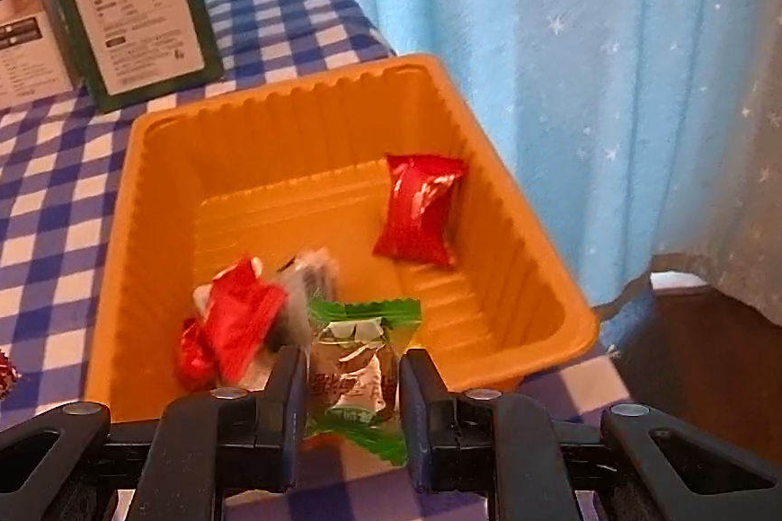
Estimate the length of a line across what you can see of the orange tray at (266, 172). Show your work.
Real size ≈ 21.6 cm
Edges: (107, 252), (533, 213)
Apparent size = √((533 - 107)² + (252 - 213)²) = 428 px
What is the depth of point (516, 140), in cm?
100.0
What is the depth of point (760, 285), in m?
1.13
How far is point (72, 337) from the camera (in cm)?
38.0
